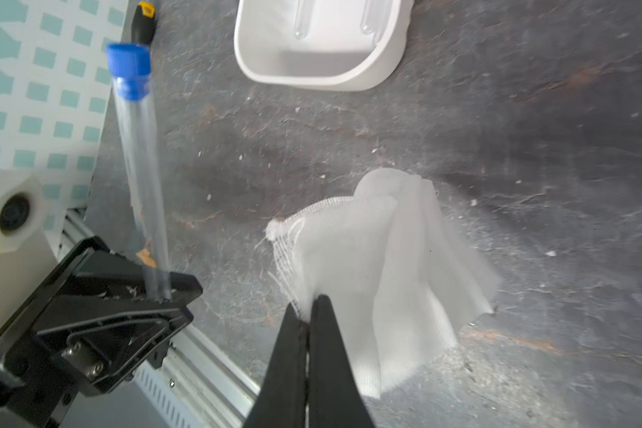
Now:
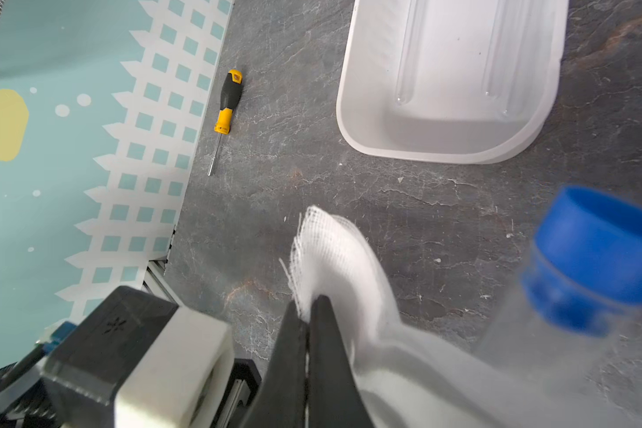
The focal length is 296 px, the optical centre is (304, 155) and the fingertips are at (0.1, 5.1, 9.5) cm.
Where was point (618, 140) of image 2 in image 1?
[452, 67]
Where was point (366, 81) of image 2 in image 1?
[264, 14]
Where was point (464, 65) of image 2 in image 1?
[351, 1]
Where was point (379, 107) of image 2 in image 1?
[278, 40]
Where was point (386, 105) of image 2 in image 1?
[285, 39]
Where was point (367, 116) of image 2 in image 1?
[265, 47]
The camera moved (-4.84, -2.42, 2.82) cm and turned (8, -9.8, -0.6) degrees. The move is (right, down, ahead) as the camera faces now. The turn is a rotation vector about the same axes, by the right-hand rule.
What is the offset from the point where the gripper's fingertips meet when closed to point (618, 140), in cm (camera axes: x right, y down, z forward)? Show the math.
Match in image 1: (452, 67)
Lens distortion: small
Corrected for the turn = (452, 67) rotated by (-8, 9.8, 0.6) degrees = (516, 106)
Shift in x = 516 - 618 = -102 px
Pixels from centre = 516 - 304 = 212 px
Depth = (focal length · move right - pixels from centre · move ahead) / shift = (296 · (-4.84) - 212 · 2.82) / (-102) = (-1432.64 - 597.84) / (-102) = -2030.48 / (-102) = 19.9 cm
Right of the camera = (x - centre x) · depth / focal length = (618 - 304) · 19.9 / 296 = 21.1 cm
Down from the camera = (y - centre y) · depth / focal length = (140 - 155) · 19.9 / 296 = -1.0 cm
From the fingertips = (right, down, depth) - fingertips = (21.1, -1.0, 19.9) - (0.1, 5.1, 9.5) = (21.0, -6.1, 10.4) cm
Would closing now pinch that exact spot? no
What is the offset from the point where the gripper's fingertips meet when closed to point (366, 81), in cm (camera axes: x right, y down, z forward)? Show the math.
Match in image 1: (264, 14)
Lens distortion: small
Corrected for the turn = (264, 14) rotated by (-8, 9.8, 0.6) degrees = (317, 63)
Shift in x = 317 - 366 = -49 px
Pixels from centre = 317 - 304 = 13 px
Depth = (focal length · move right - pixels from centre · move ahead) / shift = (296 · (-4.84) - 13 · 2.82) / (-49) = (-1432.64 - 36.66) / (-49) = -1469.3 / (-49) = 30.0 cm
Right of the camera ≈ 6.3 cm
Down from the camera ≈ -7.1 cm
From the fingertips = (right, down, depth) - fingertips = (6.3, -7.1, 30.0) - (0.1, 5.1, 9.5) = (6.2, -12.2, 20.5) cm
Would closing now pinch that exact spot? no
